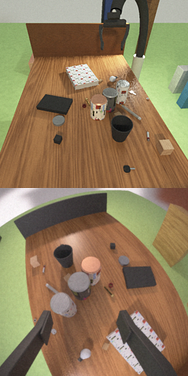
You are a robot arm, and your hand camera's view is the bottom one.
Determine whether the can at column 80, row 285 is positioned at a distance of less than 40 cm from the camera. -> Yes
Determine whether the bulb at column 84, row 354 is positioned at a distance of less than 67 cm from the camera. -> Yes
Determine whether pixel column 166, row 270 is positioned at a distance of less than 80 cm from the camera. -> No
